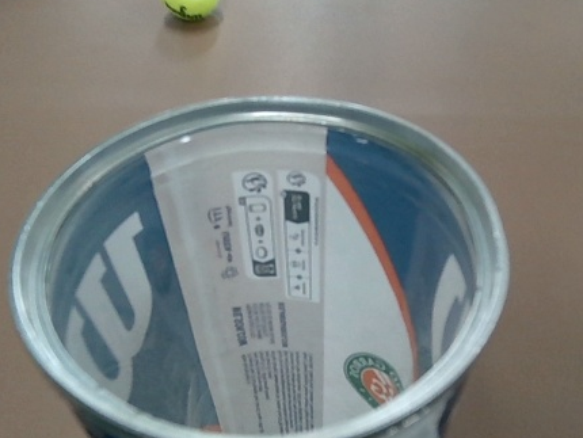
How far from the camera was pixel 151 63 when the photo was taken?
55.7 cm

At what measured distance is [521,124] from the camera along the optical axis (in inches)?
18.29

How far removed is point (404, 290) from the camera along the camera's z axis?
0.140 m

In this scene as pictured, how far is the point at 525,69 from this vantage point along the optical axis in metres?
0.528

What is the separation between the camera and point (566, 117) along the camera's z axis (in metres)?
0.469

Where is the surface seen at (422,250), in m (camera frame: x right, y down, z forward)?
(0.033, 0.008, 0.131)

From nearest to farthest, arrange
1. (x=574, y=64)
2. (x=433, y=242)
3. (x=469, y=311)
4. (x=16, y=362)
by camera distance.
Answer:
(x=469, y=311)
(x=433, y=242)
(x=16, y=362)
(x=574, y=64)

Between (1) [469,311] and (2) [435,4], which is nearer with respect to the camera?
(1) [469,311]

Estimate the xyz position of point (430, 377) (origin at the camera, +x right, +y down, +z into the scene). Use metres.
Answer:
(0.022, 0.026, 0.082)

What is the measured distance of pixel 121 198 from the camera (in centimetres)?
13.2

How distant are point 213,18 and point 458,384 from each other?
1.992 ft

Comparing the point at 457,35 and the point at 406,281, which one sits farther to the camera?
the point at 457,35

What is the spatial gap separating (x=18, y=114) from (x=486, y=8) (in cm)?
51.8

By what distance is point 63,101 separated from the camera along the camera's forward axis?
0.513 meters

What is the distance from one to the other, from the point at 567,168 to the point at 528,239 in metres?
0.095

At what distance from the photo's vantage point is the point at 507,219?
38.3 cm

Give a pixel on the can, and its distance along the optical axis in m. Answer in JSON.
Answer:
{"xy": [270, 332], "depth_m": 0.165}

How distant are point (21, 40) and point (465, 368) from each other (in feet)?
2.110
